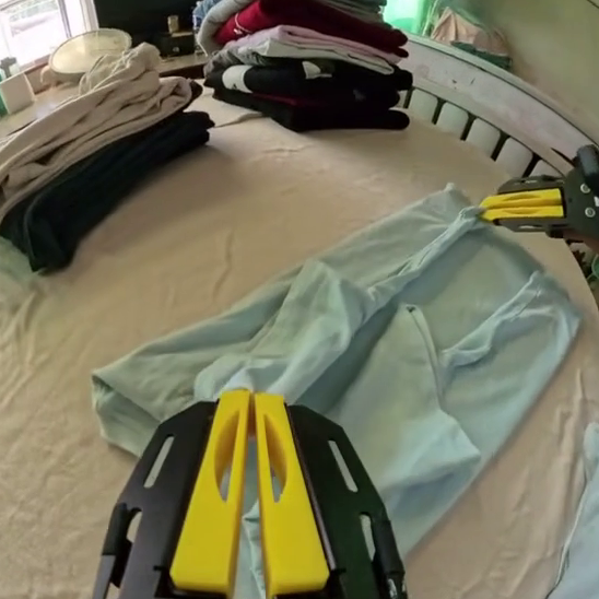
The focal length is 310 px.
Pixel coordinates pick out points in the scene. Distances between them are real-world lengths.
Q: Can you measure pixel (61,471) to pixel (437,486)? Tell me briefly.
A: About 0.295 m.
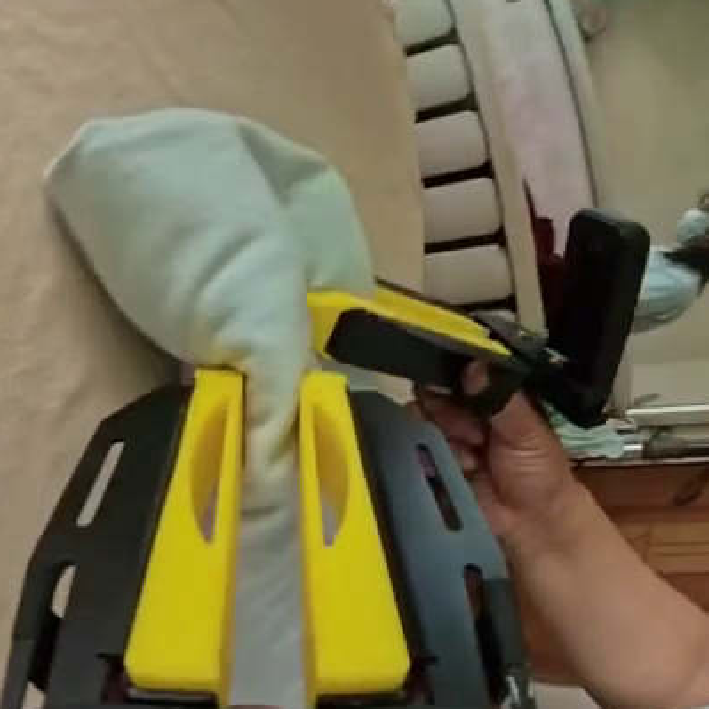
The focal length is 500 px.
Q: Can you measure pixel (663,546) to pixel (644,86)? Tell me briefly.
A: About 2.470 m.
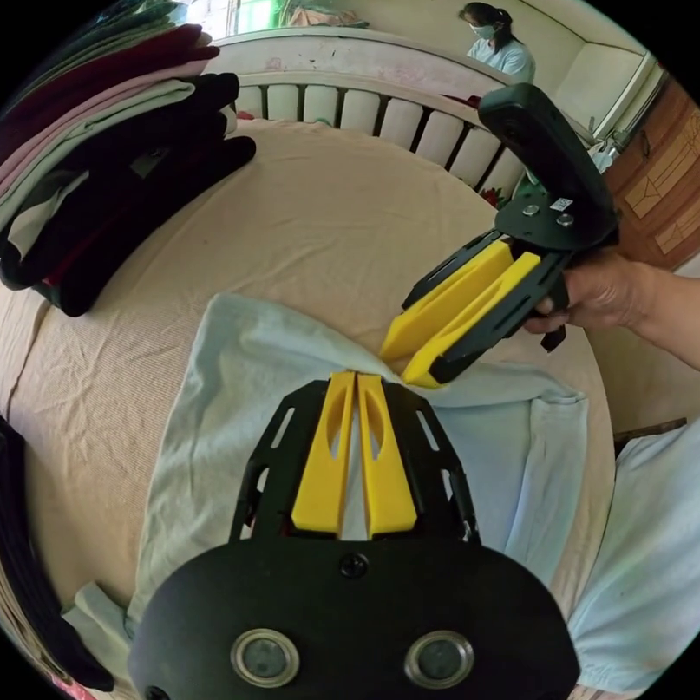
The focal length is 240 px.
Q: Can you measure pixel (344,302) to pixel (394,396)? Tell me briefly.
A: About 0.127 m.
